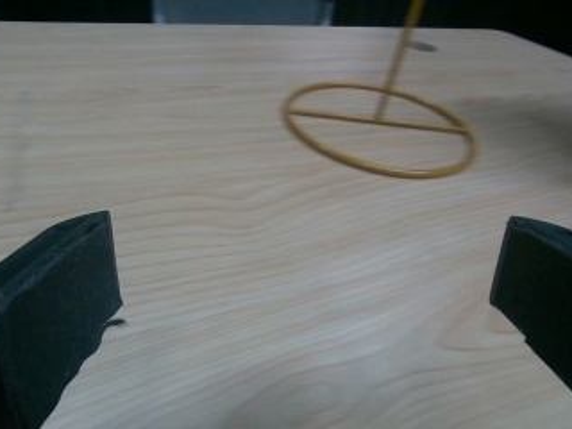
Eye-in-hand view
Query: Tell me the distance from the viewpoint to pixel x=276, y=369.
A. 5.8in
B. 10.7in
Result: A
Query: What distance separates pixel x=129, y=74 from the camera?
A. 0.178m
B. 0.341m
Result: B
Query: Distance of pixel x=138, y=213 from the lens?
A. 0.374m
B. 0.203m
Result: B
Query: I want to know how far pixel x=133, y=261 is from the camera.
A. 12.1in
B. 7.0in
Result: B
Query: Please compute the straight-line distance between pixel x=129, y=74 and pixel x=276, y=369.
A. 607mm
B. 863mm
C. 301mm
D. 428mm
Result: C
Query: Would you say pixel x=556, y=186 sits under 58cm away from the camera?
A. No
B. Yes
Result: B
